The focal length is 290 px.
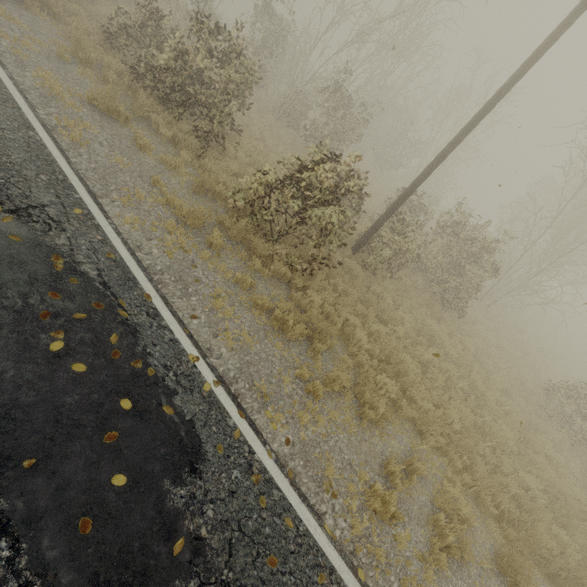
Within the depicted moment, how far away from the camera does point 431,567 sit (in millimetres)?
4801

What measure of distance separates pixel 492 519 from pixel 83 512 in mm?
7949

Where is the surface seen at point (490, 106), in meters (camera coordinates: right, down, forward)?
(5.18, -4.92, 7.73)

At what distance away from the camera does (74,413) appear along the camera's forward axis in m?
3.31

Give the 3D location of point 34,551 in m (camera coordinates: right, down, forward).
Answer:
(-2.24, 2.23, 2.53)

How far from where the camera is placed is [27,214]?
4.60 m

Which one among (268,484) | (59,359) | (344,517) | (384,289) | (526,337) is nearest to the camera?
(59,359)

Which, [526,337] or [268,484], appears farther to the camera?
[526,337]

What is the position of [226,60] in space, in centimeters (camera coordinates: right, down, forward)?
(-212, -734, 923)

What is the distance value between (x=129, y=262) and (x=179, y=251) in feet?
4.02

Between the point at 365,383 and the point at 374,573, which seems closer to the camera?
the point at 374,573

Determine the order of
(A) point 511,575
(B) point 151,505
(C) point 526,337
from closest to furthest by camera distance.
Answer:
(B) point 151,505 < (A) point 511,575 < (C) point 526,337

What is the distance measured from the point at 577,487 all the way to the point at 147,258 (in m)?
13.5

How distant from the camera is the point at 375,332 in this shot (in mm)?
8461

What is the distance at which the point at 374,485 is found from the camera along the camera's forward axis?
509cm

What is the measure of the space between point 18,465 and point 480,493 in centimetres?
830

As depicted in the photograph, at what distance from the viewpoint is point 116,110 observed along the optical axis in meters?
8.09

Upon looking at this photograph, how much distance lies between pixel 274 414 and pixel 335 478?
1.44 metres

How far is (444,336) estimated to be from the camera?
10312 mm

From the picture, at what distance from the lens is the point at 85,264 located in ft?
15.1

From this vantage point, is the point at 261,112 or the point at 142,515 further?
the point at 261,112

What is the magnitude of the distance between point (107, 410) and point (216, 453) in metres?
1.47

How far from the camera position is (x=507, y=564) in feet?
17.6
